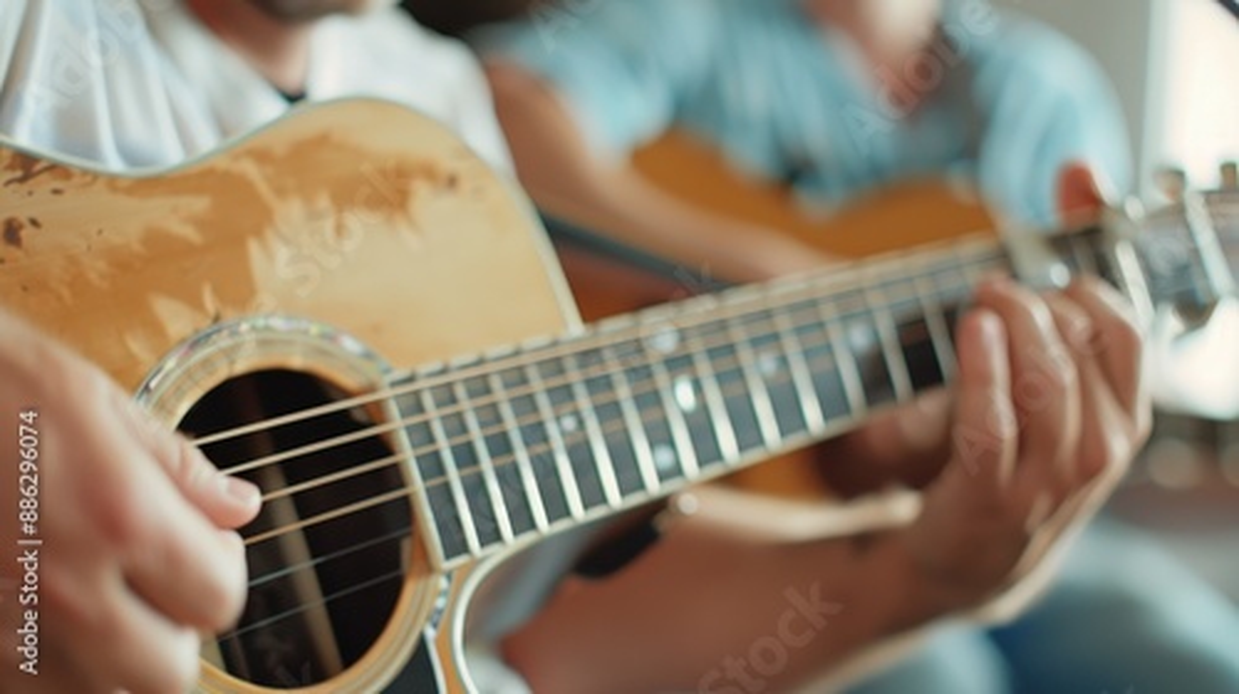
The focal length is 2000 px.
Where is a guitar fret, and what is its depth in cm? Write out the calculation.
Location: (452, 477)
Edge pixels: (424, 390), (477, 553)
Size in pixels = √((477 - 424)² + (553 - 390)²) = 171 px
Real size ≈ 5.5 cm
Distance = focal length × real size / size in pixels = 2000 × 5.5 / 171 = 64.3 cm
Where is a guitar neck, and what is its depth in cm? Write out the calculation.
Location: (675, 392)
Edge pixels: (417, 477), (1007, 263)
Size in pixels = √((1007 - 417)² + (477 - 263)²) = 628 px
Real size ≈ 21.9 cm
Distance = focal length × real size / size in pixels = 2000 × 21.9 / 628 = 69.7 cm
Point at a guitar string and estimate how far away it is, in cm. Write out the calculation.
Location: (633, 320)
Edge pixels: (194, 439), (997, 246)
Size in pixels = √((997 - 194)² + (439 - 246)²) = 826 px
Real size ≈ 30.4 cm
Distance = focal length × real size / size in pixels = 2000 × 30.4 / 826 = 73.6 cm
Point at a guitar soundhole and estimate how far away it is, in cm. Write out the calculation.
Location: (308, 529)
Edge pixels: (291, 373), (323, 680)
Size in pixels = √((323 - 291)² + (680 - 373)²) = 309 px
Real size ≈ 9.7 cm
Distance = focal length × real size / size in pixels = 2000 × 9.7 / 309 = 62.8 cm
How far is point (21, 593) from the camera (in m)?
0.564
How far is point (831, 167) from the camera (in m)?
0.818
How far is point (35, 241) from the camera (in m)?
0.598
